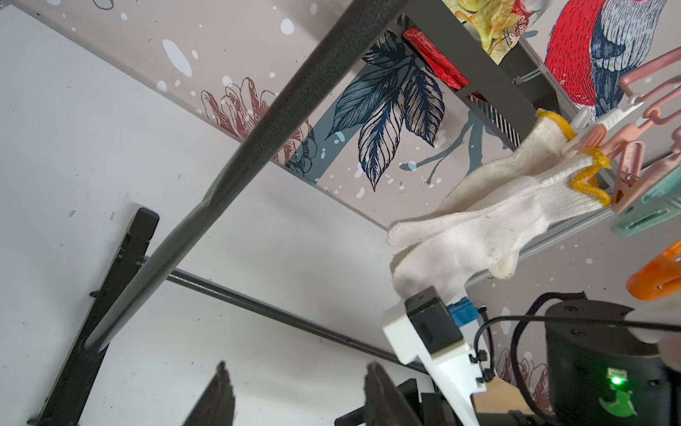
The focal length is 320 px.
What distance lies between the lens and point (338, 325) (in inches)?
20.88

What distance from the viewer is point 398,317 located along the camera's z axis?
22.7cm

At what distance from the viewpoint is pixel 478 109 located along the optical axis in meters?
0.49

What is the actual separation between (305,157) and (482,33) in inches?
15.69

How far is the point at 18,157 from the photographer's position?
0.30 m

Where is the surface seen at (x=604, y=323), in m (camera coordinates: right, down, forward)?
(0.160, 0.063, 0.226)

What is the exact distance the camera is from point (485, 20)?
40.3cm

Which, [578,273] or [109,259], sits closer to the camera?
[109,259]

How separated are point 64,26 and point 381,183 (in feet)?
2.22

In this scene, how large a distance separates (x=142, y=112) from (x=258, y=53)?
0.717 ft

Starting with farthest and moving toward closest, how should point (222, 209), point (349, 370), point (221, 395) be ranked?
point (349, 370), point (222, 209), point (221, 395)

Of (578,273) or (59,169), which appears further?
(578,273)

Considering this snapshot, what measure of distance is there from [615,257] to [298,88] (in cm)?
94.9

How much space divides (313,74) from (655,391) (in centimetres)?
23.0

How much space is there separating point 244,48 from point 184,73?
11.8 cm

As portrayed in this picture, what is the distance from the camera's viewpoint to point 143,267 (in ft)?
0.61

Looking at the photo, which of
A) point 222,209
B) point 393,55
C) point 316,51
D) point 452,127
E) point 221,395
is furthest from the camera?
point 452,127

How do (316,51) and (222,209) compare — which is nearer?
(316,51)

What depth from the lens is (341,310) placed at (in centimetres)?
55.8

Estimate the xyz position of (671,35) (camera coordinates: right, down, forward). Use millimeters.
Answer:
(558, -286, 617)

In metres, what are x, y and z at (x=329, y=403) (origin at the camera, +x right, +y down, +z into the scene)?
(-0.019, 0.237, 0.442)

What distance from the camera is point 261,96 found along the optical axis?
0.60 metres

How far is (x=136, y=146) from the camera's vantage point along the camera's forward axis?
1.384ft
